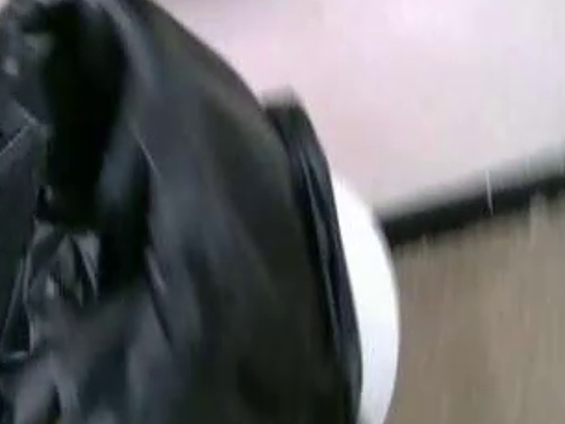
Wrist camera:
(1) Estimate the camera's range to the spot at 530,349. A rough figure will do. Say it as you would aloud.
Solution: sixty-three centimetres
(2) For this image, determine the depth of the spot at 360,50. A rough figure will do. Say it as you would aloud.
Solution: sixty-one centimetres
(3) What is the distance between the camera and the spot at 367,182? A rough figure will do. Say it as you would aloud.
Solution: seventy-two centimetres
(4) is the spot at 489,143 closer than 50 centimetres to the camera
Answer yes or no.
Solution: no
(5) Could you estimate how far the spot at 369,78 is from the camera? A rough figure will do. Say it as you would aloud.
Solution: sixty-three centimetres
